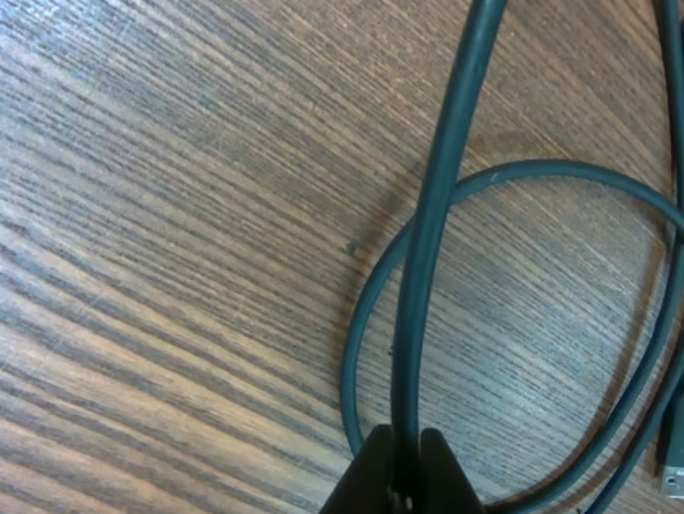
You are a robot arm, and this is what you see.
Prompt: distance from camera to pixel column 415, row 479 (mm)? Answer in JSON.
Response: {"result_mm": 81}

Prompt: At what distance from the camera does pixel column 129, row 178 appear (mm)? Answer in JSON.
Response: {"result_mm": 115}

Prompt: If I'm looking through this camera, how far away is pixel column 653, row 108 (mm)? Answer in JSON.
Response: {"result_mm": 135}

